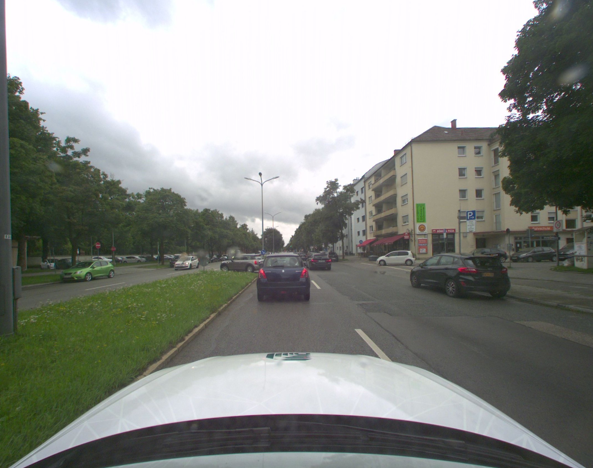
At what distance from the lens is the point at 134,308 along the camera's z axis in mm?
6054

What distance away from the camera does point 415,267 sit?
37.5 ft

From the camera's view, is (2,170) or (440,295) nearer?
(2,170)

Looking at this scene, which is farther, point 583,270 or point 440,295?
point 583,270

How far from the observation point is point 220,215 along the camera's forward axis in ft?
206

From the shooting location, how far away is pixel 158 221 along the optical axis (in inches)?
1370

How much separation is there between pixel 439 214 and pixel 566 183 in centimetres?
2139

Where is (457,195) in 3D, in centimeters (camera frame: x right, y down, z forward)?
(2004, -464, 3522)

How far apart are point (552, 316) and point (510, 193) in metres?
16.4

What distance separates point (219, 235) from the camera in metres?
64.8

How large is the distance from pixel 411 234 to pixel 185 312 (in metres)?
35.0

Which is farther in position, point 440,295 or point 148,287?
point 148,287

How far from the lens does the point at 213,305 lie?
21.1 ft

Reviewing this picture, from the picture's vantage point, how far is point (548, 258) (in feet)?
88.6

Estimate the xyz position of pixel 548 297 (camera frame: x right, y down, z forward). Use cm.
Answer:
(769, 193, 852)

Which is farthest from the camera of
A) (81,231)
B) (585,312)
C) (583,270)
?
(81,231)

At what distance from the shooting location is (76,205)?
2112cm

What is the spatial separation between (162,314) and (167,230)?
36.9 metres

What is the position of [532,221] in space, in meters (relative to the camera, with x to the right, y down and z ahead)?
(28.08, -1.38, 33.72)

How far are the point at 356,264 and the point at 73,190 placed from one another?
27141mm

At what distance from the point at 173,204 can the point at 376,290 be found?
34.6m

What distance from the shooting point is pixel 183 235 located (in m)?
40.4

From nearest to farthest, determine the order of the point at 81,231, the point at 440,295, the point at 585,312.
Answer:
the point at 585,312
the point at 440,295
the point at 81,231
